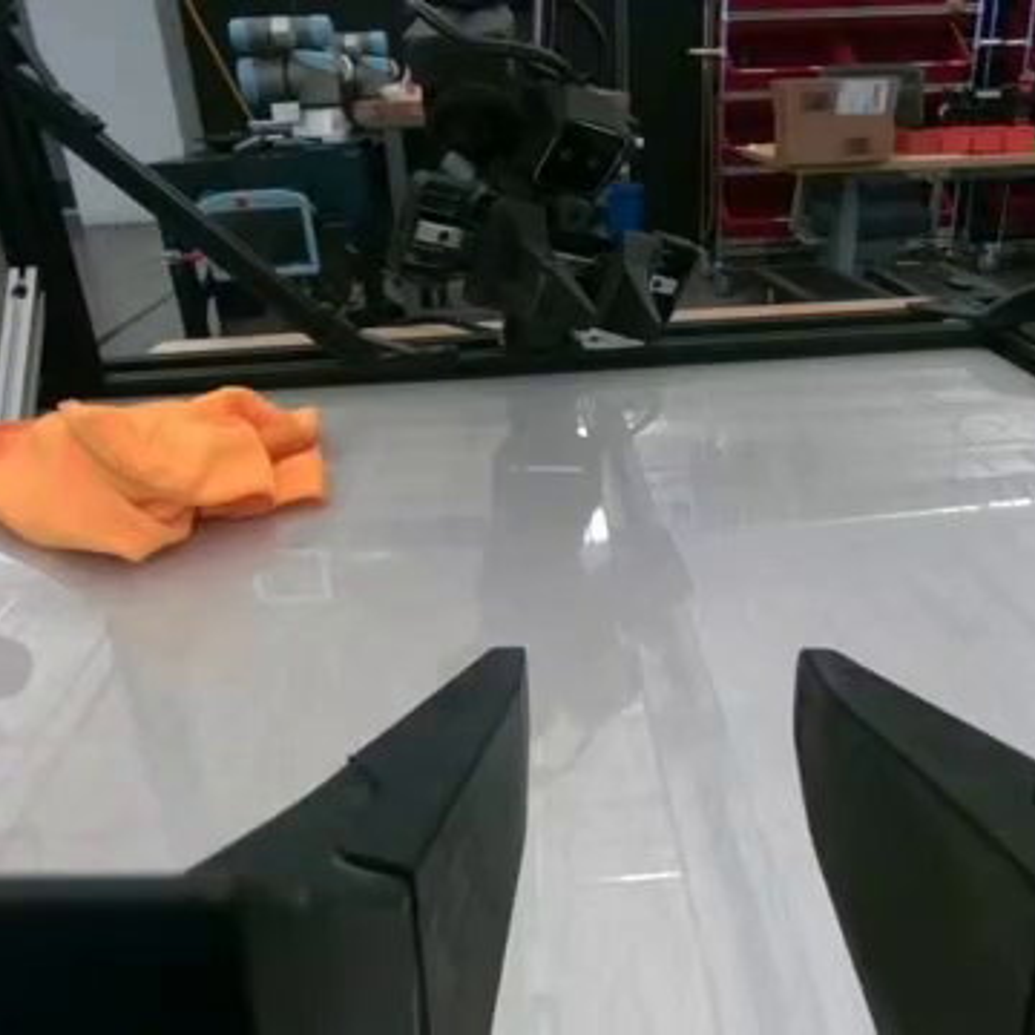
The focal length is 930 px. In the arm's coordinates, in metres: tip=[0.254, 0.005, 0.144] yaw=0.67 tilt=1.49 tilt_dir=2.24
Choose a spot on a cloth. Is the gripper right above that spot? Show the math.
Cloth: at (99, 478)
Where the gripper would land: below the image
Gap right in the image ≈ -0.264 m
Gap up in the image ≈ 0.348 m
Image right, in the arm's axes = (cos(yaw), sin(yaw)) = (cos(0.67), sin(0.67)) = (0.784, 0.621)
Image up, in the arm's axes = (-sin(yaw), cos(yaw)) = (-0.621, 0.784)
Move = gap right * image right + gap up * image up = -0.264 * (0.784, 0.621) + 0.348 * (-0.621, 0.784) = (-0.423, 0.109) m
Goal = tip + move = (0.254, 0.005) + (-0.423, 0.109) = (-0.169, 0.114) m
Length of the move = sqrt((-0.423)^2 + 0.109^2) = 0.437 m
Lined up (within 0.02 m)? 0.437 >= 0.02, so no
